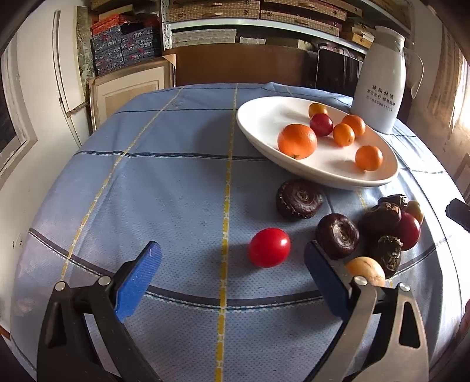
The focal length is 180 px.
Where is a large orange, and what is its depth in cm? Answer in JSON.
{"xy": [296, 140], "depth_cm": 17.6}
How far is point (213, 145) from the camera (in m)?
0.240
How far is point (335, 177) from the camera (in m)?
0.144
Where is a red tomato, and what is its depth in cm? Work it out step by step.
Position in the image: (270, 247)
Endpoints: (248, 247), (290, 247)
Size in pixels = 290 - 248 = 42 px
Physical size ≈ 2.9 cm
Depth = focal length × physical size / size in pixels = 180 × 2.9 / 42 = 12.4 cm
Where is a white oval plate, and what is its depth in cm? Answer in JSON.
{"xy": [261, 118], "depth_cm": 27.3}
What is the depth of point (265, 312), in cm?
10.5
